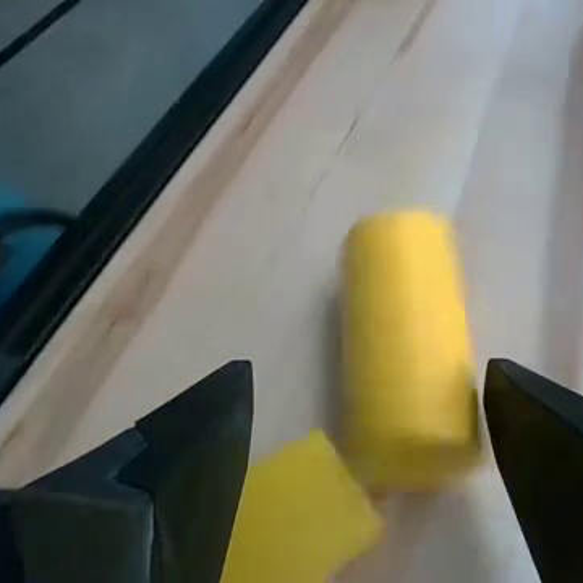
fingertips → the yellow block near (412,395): 1.0 centimeters
